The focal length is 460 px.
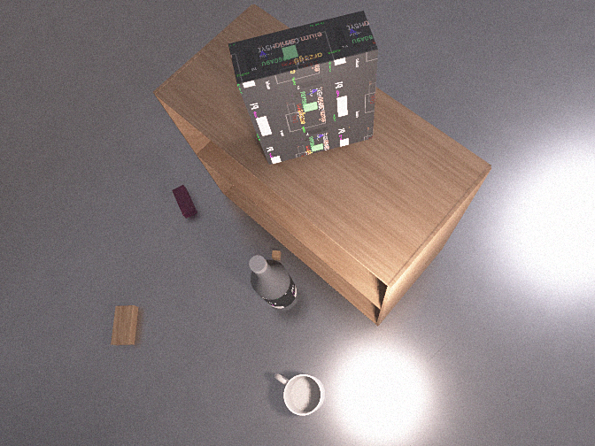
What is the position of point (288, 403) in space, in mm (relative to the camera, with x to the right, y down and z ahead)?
(-18, 374, 955)

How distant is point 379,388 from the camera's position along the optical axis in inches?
39.67

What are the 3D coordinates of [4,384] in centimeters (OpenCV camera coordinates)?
(-68.0, 37.7, 111.9)

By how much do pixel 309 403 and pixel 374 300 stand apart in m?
0.321

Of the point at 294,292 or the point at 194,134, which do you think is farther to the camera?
the point at 294,292

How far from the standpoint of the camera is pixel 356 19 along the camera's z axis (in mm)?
553

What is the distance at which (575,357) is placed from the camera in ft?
3.203

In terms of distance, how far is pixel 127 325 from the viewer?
110.2 cm

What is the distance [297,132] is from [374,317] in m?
0.556

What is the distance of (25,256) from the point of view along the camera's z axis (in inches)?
48.28

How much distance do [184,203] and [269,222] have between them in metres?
0.224

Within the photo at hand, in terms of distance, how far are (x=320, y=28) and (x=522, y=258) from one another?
790 millimetres

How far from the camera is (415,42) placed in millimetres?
1310

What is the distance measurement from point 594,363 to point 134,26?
1.549 metres

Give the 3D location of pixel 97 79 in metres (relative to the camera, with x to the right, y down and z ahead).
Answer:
(-0.587, -0.424, 1.396)

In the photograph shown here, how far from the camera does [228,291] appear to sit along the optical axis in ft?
3.697

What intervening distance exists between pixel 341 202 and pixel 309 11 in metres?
0.925

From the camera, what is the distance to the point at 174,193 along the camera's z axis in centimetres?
120.4

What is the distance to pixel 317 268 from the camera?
1.113m
